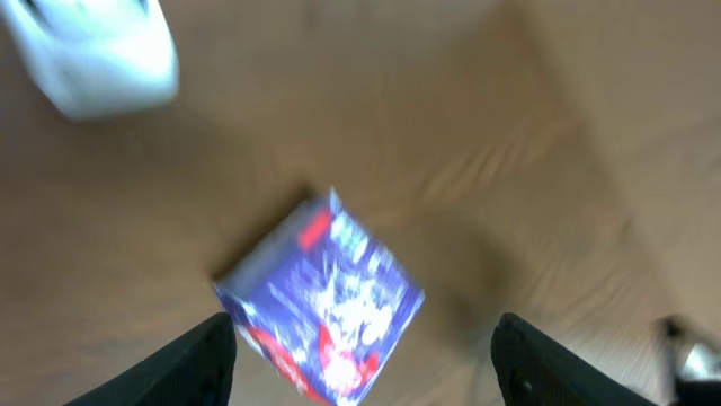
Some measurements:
(1) How far left or right of the fingertips is the purple pack in mm?
Solution: left: 29
(2) What's the depth to the purple pack in mm? Just the number.
Solution: 257
